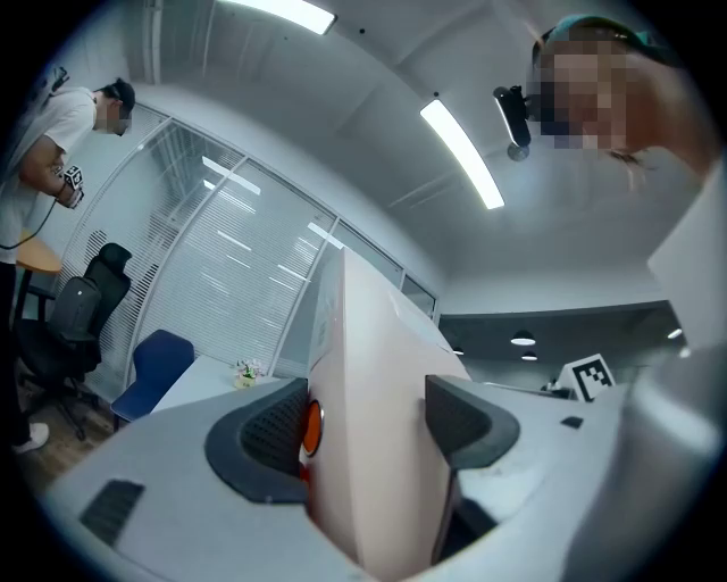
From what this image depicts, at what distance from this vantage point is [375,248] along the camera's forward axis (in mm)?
1949

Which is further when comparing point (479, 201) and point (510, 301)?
point (479, 201)

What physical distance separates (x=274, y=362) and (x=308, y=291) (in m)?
0.65

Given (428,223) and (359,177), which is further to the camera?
(428,223)

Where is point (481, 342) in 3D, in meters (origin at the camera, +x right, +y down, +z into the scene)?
(3.500, 1.533, 4.413)

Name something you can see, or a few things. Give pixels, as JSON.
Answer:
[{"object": "box", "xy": [369, 432]}]

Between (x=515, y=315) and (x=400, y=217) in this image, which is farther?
(x=400, y=217)

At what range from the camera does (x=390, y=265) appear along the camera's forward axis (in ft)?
6.81

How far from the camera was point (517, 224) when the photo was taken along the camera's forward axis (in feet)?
6.62

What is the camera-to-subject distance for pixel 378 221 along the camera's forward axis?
2.02 m

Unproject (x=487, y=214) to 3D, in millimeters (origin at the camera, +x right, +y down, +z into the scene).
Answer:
(1941, -1214, 2197)

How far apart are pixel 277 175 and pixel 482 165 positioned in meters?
1.80

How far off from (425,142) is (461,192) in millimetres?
903

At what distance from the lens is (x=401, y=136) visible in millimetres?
1679

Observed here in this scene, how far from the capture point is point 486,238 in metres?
2.43

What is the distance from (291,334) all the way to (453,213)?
284.5cm

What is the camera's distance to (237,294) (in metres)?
1.12

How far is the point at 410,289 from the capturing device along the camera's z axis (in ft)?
7.63
